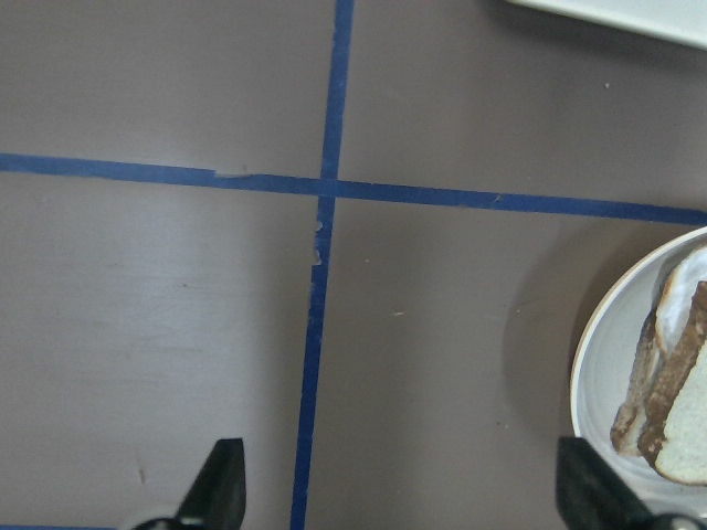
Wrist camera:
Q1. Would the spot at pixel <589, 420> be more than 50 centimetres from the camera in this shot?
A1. No.

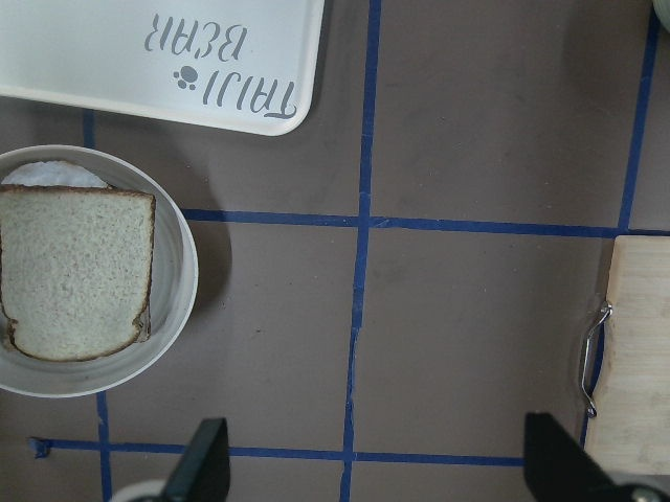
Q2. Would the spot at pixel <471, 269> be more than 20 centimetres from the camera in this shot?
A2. Yes.

